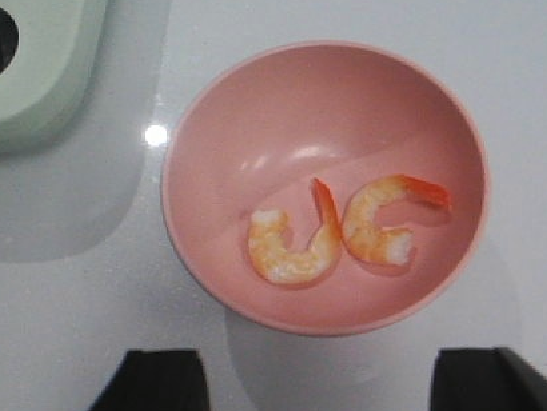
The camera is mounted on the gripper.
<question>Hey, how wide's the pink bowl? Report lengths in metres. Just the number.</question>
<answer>0.134</answer>
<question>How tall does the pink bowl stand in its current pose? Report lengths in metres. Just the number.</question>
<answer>0.058</answer>
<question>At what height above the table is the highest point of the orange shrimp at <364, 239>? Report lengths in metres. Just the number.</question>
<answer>0.028</answer>
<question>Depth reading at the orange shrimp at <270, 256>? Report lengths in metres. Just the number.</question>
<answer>0.308</answer>
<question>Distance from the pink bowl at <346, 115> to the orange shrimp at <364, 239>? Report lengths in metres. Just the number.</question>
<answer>0.063</answer>
